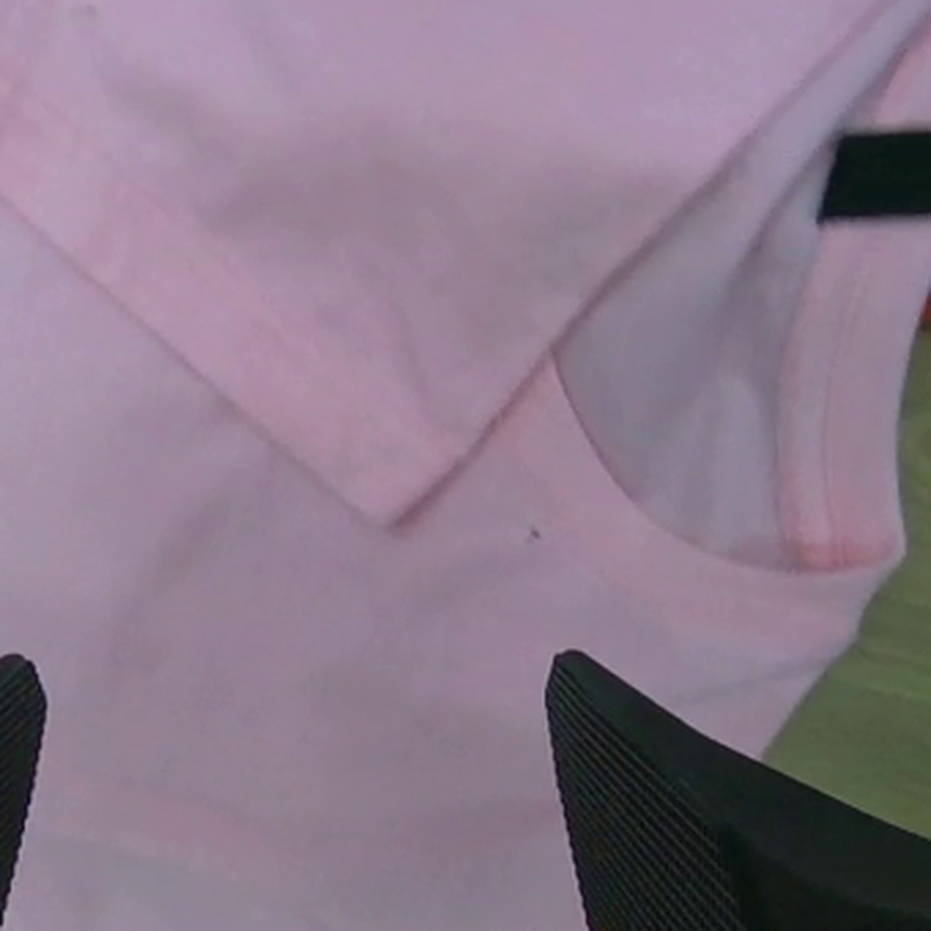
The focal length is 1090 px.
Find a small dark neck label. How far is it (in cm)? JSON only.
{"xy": [891, 173], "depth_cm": 20.2}
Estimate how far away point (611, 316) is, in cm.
24.2
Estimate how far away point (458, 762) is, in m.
0.253
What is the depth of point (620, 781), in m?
0.117
